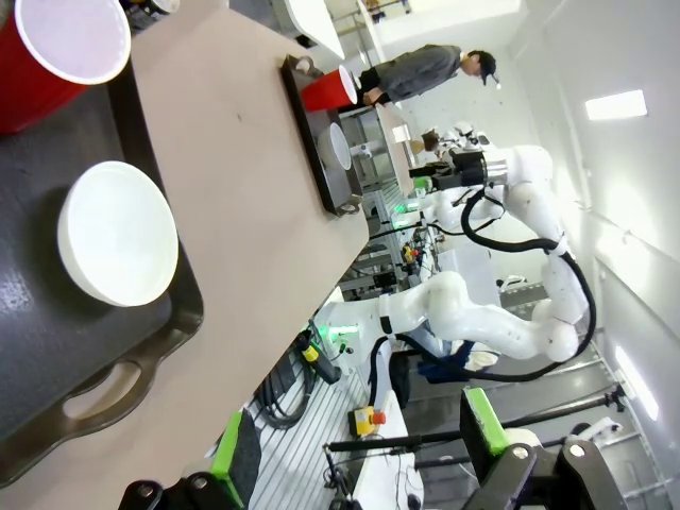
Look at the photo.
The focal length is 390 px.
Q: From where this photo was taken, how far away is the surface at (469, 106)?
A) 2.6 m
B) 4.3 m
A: B
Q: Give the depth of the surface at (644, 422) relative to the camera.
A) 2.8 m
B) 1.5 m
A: A
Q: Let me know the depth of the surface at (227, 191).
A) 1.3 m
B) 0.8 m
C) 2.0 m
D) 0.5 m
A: D
